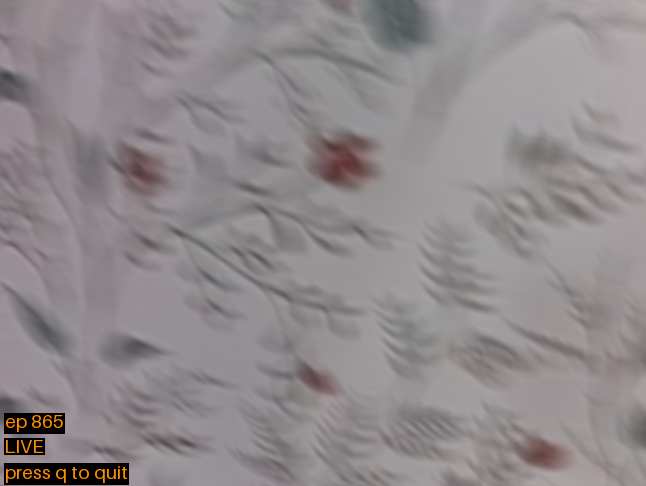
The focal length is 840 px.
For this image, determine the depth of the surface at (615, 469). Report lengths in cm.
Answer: 25.9 centimeters
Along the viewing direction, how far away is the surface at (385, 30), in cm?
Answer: 23.4 centimeters
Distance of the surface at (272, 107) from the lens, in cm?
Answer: 25.7 centimeters
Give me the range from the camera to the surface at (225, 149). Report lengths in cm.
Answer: 26.8 centimeters
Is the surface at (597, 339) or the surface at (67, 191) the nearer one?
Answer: The surface at (597, 339)
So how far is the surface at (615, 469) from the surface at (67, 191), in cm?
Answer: 21.5 centimeters
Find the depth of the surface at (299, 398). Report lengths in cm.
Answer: 29.4 centimeters
